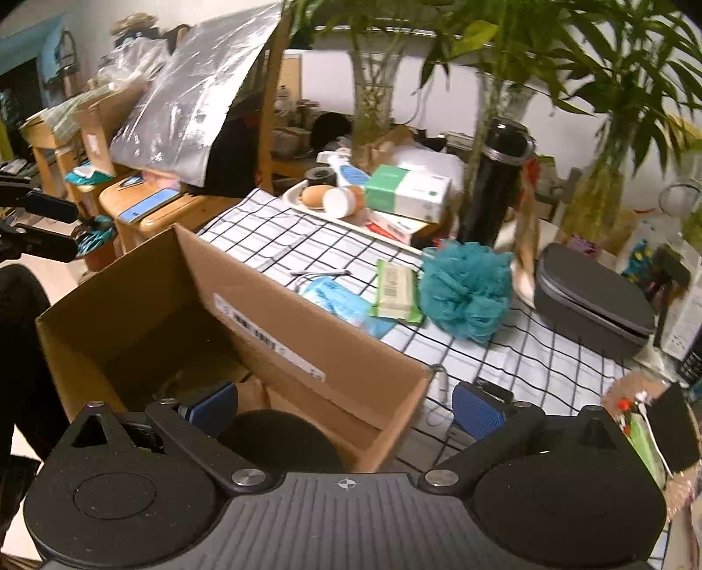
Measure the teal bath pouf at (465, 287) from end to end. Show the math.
Actual size ≈ 12.4 cm
Edges: (457, 340), (473, 242)
Size in pixels = sqrt((473 - 457)^2 + (340 - 242)^2) = 99 px
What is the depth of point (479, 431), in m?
0.102
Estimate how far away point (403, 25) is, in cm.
42.7
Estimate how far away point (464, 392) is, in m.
0.115
